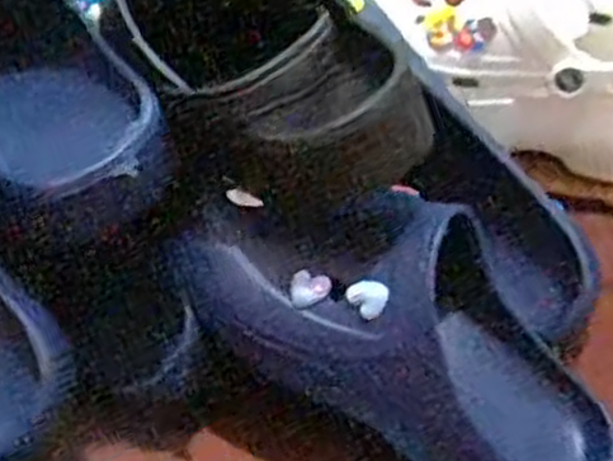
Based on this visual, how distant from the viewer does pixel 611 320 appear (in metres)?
0.596

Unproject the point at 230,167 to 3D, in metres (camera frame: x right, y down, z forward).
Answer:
(-0.039, -0.031, 0.470)

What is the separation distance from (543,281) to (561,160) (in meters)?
0.165

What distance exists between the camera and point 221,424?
0.520 m

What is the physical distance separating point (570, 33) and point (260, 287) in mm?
259

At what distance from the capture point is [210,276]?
0.486 metres

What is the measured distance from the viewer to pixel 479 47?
0.592 m

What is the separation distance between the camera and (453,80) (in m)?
0.624

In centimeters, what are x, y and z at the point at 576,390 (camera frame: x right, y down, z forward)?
(13.7, 8.3, 48.8)

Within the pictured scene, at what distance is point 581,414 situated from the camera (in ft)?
1.584

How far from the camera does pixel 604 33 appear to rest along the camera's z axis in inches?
26.19

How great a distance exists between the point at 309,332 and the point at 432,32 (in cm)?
23.7

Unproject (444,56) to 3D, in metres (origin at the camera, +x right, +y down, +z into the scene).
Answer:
(0.085, -0.107, 0.616)

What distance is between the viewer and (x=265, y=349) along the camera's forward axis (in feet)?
1.604

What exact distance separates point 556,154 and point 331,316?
0.249 metres

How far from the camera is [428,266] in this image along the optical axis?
449 mm
